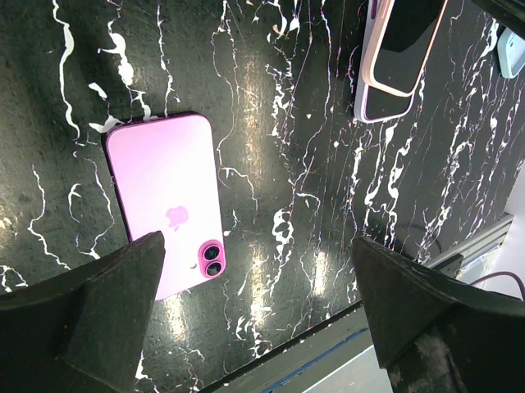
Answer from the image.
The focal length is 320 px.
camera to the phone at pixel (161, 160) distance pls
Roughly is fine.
I'd say 22 cm.
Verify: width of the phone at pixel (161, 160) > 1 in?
Yes.
